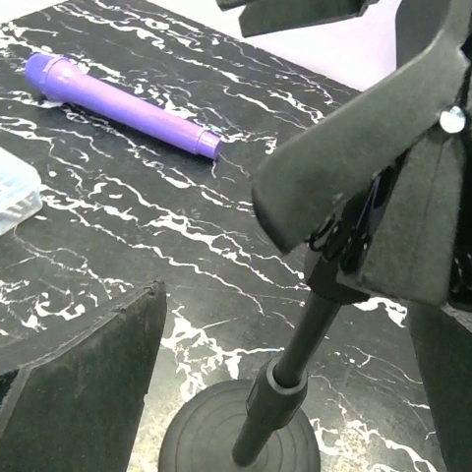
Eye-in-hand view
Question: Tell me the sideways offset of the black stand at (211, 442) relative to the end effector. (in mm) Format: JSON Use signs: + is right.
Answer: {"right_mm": -52}

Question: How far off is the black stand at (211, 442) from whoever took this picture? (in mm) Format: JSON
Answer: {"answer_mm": 288}

